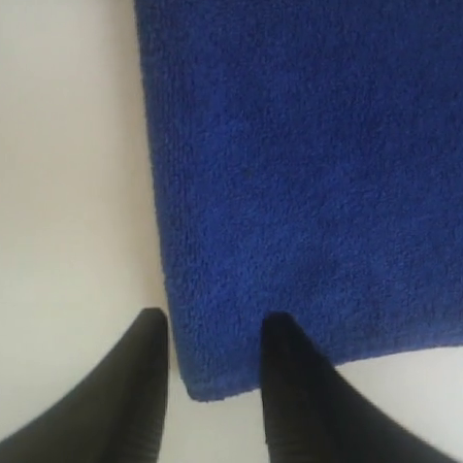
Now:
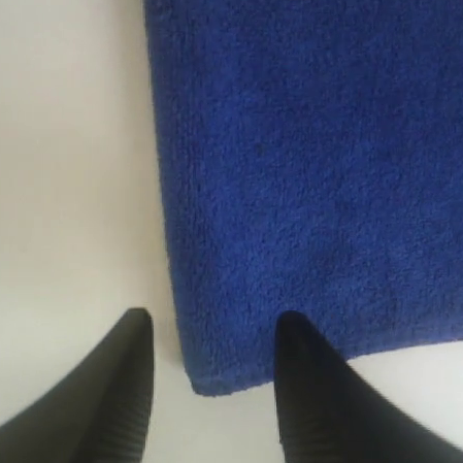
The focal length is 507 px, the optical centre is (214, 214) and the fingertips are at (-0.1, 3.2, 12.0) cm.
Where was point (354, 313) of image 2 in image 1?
[339, 323]
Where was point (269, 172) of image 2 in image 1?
[256, 194]
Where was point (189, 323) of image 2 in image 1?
[182, 334]
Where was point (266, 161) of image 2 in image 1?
[253, 183]
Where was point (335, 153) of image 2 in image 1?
[317, 174]
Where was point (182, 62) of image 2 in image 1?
[172, 98]
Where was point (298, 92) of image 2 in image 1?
[281, 120]
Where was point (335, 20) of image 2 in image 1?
[316, 53]
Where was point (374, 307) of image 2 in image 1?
[358, 317]
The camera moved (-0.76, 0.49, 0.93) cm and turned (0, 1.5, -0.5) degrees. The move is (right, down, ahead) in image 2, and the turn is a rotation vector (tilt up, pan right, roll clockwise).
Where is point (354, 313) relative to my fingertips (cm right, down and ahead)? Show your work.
Match in image 1: (339, 323)
Lens distortion: small
With the camera's turn undone = (339, 323) rotated by (0, -1.5, 0.5) degrees = (324, 323)
Shift in x = 324 - 354 = -30 px
Pixels from centre = 324 - 214 = 110 px
Depth = (focal length * move right - pixels from centre * move ahead) / shift = (507 * (-0.76) - 110 * 0.93) / (-30) = (-385.32 - 102.3) / (-30) = -487.62 / (-30) = 16.3 cm
Right of the camera = (x - centre x) * depth / focal length = (354 - 214) * 16.3 / 507 = 4.5 cm
Down from the camera = (y - centre y) * depth / focal length = (313 - 214) * 16.3 / 507 = 3.2 cm
From the fingertips = (right, down, depth) - fingertips = (4.5, 3.2, 16.3) - (-0.1, 3.2, 12.0) = (4.6, 0.0, 4.3) cm
If I closed now, would that point be between the fingertips? no
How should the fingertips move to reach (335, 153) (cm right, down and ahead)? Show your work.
Match in image 1: (317, 174)
Lens distortion: small
With the camera's turn undone = (317, 174) rotated by (0, -1.5, 0.5) degrees = (304, 175)
Shift in x = 304 - 335 = -31 px
Pixels from centre = 304 - 214 = 90 px
Depth = (focal length * move right - pixels from centre * move ahead) / shift = (507 * (-0.76) - 90 * 0.93) / (-31) = (-385.32 - 83.7) / (-31) = -469.02 / (-31) = 15.1 cm
Right of the camera = (x - centre x) * depth / focal length = (335 - 214) * 15.1 / 507 = 3.6 cm
Down from the camera = (y - centre y) * depth / focal length = (153 - 214) * 15.1 / 507 = -1.8 cm
From the fingertips = (right, down, depth) - fingertips = (3.6, -1.8, 15.1) - (-0.1, 3.2, 12.0) = (3.7, -5.0, 3.1) cm
If I closed now, would that point be between the fingertips? no
